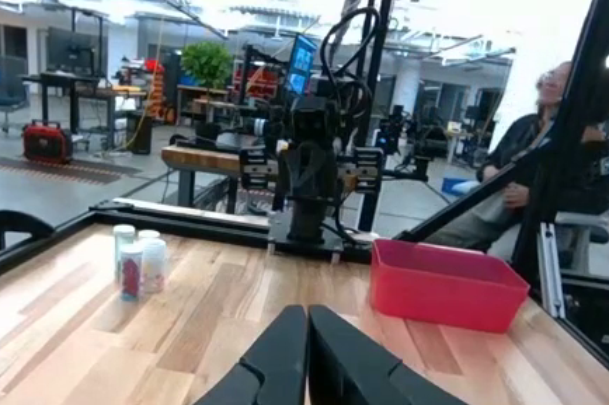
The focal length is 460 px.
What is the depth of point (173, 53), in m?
4.43
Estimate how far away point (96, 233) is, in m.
0.75
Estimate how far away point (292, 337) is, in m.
0.09
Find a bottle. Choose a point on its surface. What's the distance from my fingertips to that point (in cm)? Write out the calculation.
Where the fingertips would meet: pixel (313, 328), depth ≈ 11.0 cm
Bottle: pixel (153, 245), depth ≈ 56.3 cm
Forward = object depth − fingertip depth = 56.3 − 11.0 = 45.3 cm
Right of the fingertips ≈ -15.6 cm
Down from the fingertips ≈ -2.3 cm
Total distance = √(forward² + right² + down²) = √(45.3² + (-15.6)² + (-2.3)²) = 48.0 cm
